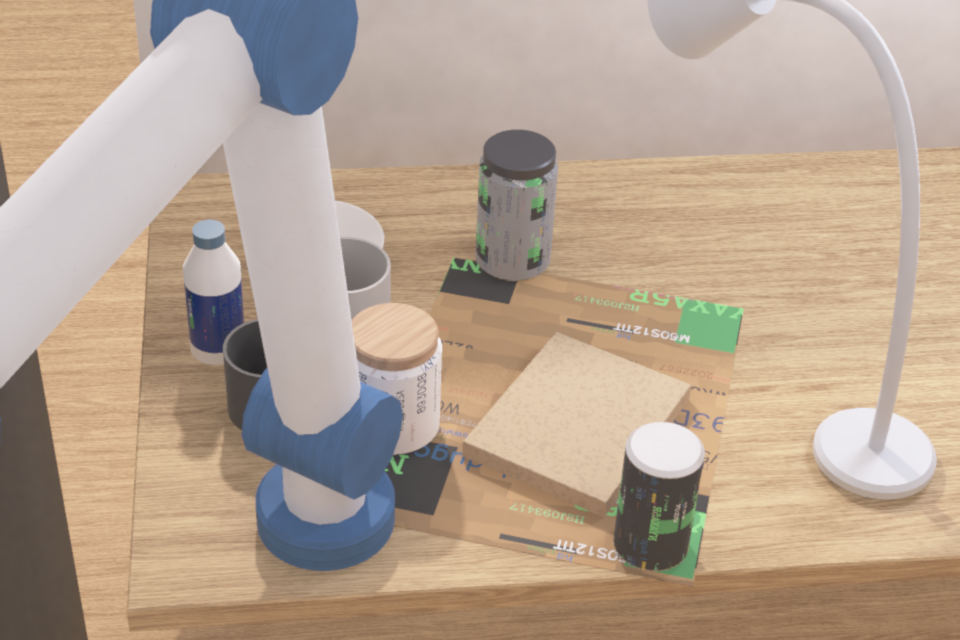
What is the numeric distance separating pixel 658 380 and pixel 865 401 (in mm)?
206

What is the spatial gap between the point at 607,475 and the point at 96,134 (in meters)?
0.66

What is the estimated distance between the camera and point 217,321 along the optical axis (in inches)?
62.38

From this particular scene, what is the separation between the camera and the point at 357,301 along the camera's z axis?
158.4cm

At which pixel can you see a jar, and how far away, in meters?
(516, 204), 1.667 meters

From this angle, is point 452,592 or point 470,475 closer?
point 452,592

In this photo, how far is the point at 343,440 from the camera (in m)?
1.33

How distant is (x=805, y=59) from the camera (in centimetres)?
199.8

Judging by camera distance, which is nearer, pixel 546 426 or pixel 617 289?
pixel 546 426

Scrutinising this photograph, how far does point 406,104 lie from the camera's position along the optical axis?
1973 millimetres

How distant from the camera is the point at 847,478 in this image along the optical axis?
4.952 feet

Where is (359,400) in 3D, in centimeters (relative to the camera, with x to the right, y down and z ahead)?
(-9.8, 6.5, 134.8)

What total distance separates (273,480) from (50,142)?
7.146ft

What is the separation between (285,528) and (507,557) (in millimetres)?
194

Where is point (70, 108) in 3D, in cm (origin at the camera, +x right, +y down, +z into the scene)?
(-87.6, -45.2, 354.8)

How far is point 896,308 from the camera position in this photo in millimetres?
1439

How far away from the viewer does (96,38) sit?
377.3cm

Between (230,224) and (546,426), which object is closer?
(546,426)
